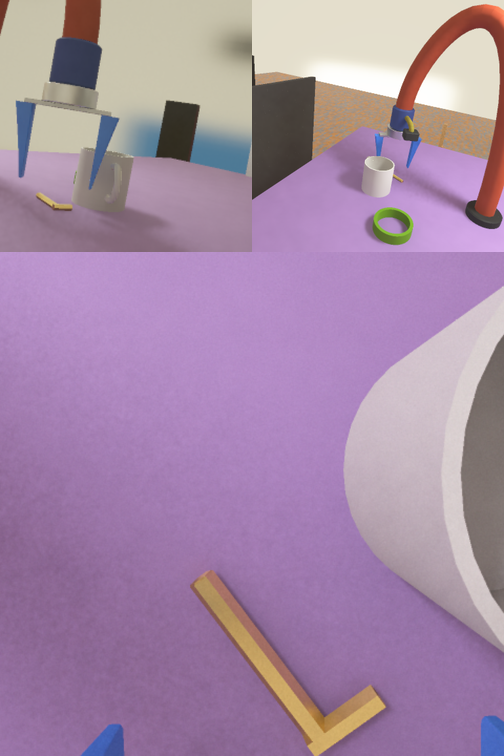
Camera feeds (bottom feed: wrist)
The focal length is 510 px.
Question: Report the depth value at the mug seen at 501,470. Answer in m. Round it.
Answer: 0.16 m

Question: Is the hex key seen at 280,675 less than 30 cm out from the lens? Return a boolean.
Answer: True

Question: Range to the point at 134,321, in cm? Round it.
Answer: 16 cm

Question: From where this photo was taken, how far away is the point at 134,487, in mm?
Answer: 161 mm

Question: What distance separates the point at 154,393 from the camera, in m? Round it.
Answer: 0.16 m

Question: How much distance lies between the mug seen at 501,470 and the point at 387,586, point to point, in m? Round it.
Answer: 0.05 m

